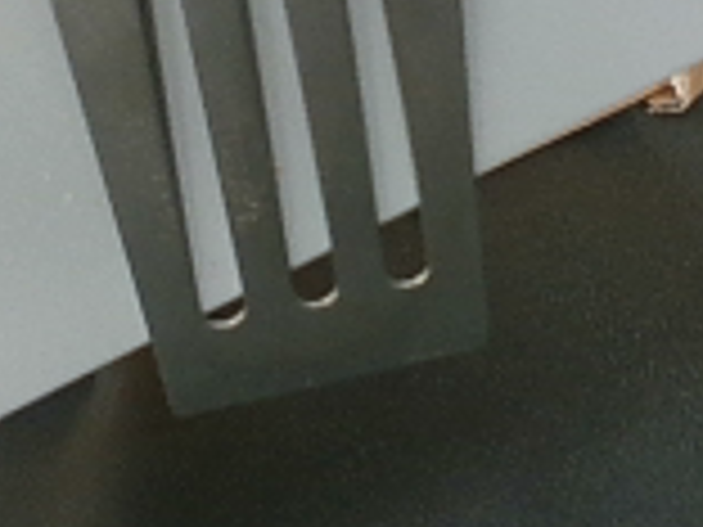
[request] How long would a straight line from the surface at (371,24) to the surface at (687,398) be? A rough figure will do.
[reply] Roughly 0.21 m
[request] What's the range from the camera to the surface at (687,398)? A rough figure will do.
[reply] Roughly 0.34 m
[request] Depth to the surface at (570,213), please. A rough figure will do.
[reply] Roughly 0.41 m
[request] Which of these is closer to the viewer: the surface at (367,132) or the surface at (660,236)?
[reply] The surface at (367,132)
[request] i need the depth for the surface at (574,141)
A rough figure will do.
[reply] Roughly 0.43 m
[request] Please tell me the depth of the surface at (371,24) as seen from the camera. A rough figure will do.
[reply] Roughly 0.15 m
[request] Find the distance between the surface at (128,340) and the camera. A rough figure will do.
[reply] Roughly 0.17 m
